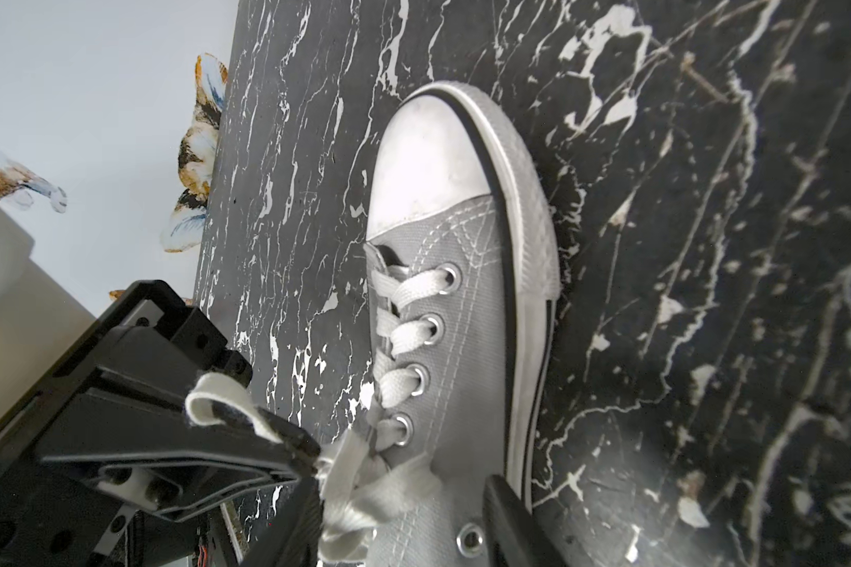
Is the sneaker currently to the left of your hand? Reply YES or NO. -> NO
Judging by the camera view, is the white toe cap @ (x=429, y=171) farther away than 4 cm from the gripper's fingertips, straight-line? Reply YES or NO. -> YES
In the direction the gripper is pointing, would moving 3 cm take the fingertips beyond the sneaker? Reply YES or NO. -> NO
